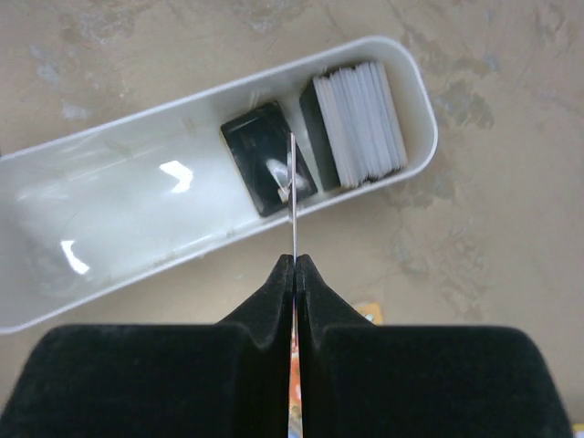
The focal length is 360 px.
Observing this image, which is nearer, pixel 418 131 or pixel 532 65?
pixel 418 131

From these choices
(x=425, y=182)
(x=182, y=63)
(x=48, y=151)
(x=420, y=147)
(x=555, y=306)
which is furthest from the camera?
(x=555, y=306)

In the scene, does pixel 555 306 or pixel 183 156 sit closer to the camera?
pixel 183 156

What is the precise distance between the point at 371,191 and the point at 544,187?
19.1cm

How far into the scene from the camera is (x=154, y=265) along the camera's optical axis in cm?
30.6

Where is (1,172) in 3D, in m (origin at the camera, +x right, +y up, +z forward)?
(-0.192, 0.034, 0.229)

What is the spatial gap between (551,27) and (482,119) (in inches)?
5.01

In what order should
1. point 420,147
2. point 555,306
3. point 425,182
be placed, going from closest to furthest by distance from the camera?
point 420,147, point 425,182, point 555,306

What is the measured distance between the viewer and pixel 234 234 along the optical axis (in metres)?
0.314

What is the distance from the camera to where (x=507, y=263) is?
36.5cm

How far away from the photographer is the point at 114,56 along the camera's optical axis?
29.6 cm

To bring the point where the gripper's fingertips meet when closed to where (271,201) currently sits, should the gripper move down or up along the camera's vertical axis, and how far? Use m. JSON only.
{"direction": "up", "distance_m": 0.035}

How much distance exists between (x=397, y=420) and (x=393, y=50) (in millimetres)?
280

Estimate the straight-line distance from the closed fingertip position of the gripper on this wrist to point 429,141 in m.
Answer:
0.169

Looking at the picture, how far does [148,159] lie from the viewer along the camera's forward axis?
30.1 cm

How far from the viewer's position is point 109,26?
29.5cm

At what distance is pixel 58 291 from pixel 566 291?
0.492 meters

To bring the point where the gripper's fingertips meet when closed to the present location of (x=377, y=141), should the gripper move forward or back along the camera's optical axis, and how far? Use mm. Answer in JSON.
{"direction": "forward", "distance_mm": 127}

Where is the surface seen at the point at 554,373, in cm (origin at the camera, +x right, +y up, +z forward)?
(27.4, -16.0, 37.8)

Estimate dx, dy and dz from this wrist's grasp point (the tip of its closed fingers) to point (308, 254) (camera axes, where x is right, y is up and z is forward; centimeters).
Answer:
(1.1, -1.2, 17.9)

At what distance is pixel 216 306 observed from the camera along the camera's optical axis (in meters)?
0.315

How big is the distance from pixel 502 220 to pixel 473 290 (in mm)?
78

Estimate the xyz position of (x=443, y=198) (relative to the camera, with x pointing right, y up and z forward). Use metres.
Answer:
(0.143, 0.025, 0.351)

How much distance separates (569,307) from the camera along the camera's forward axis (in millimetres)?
379

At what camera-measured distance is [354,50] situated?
0.840 feet

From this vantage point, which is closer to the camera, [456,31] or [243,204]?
[243,204]

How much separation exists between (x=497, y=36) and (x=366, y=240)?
0.812 feet
